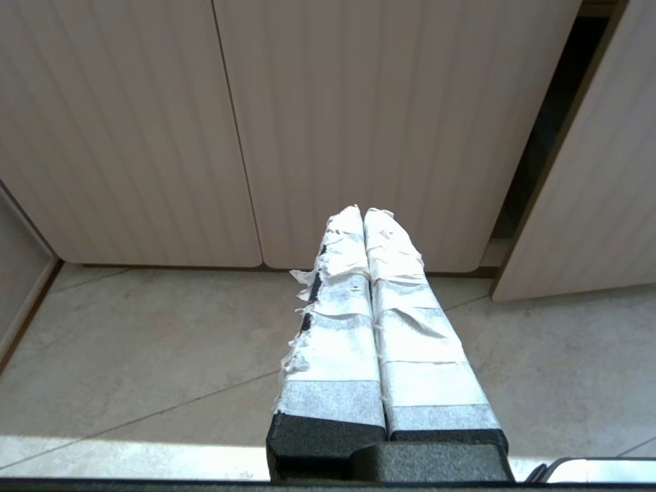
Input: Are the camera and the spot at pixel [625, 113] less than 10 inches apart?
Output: no
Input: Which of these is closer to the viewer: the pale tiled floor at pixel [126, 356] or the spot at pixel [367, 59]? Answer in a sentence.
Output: In the comparison between the pale tiled floor at pixel [126, 356] and the spot at pixel [367, 59], the closer to the camera is the spot at pixel [367, 59].
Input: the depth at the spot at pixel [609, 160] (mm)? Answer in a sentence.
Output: Measured from the camera, the spot at pixel [609, 160] is 658 millimetres away.
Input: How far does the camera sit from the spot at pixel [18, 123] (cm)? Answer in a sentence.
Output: In this image, the depth of the spot at pixel [18, 123] is roughly 64.4 centimetres.
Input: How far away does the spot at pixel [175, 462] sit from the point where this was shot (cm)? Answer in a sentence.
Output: The distance between the lens and the spot at pixel [175, 462] is 68.8 centimetres.
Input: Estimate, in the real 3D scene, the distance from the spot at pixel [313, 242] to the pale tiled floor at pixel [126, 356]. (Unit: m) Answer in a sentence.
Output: A string stretched from the spot at pixel [313, 242] to the pale tiled floor at pixel [126, 356] would measure 0.404 metres.
